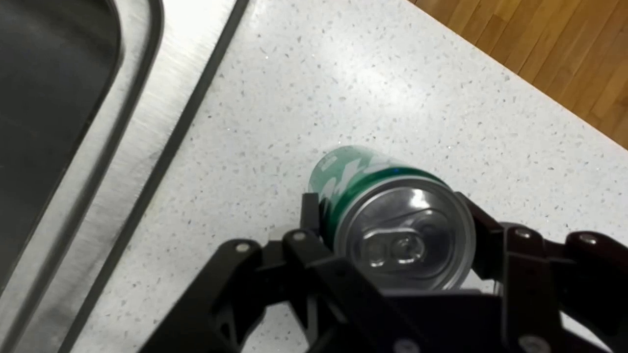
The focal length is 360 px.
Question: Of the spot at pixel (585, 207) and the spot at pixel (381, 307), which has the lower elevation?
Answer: The spot at pixel (585, 207) is lower.

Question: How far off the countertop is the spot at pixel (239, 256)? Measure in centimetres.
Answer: Its height is 11.7 cm.

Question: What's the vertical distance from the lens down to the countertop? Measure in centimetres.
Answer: It's 22.6 cm up.

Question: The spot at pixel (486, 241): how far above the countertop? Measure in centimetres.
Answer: It's 10.2 cm up.

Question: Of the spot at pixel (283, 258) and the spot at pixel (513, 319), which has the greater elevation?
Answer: The spot at pixel (513, 319) is higher.

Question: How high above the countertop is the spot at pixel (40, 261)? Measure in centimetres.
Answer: Its height is 0.0 cm.

